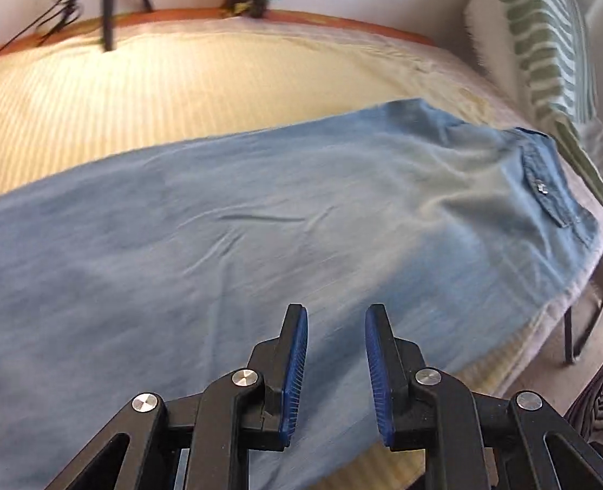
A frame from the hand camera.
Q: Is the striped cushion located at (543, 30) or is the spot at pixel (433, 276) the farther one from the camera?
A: striped cushion located at (543, 30)
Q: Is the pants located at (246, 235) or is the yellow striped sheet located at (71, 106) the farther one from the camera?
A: yellow striped sheet
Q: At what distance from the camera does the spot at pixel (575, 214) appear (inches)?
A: 11.3
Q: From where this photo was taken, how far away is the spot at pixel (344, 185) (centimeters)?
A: 24.4
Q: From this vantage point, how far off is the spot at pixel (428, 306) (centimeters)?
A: 20.1
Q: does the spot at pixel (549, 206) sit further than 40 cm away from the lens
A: No
